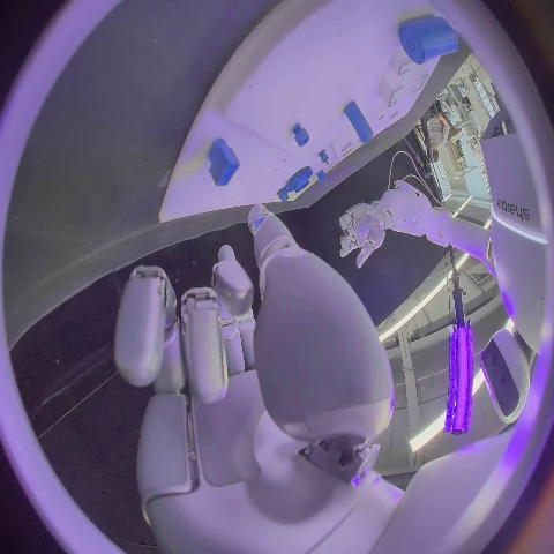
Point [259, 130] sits 11.2cm from the camera.
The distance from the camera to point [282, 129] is 12.5cm.
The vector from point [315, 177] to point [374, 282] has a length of 124.7cm.
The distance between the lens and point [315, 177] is 36.5cm.
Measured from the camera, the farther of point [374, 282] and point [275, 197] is point [374, 282].
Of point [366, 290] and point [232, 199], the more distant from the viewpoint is point [366, 290].
